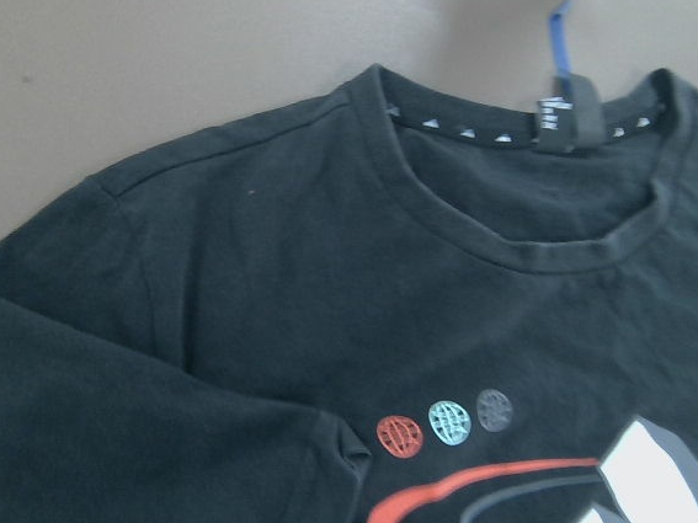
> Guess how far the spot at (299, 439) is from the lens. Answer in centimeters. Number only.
21.7
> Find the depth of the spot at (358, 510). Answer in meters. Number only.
0.227
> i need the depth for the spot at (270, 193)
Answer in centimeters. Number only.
26.3
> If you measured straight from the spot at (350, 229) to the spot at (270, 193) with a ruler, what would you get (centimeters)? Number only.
4.0
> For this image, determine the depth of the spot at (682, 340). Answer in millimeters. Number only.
291
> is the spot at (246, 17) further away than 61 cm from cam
No
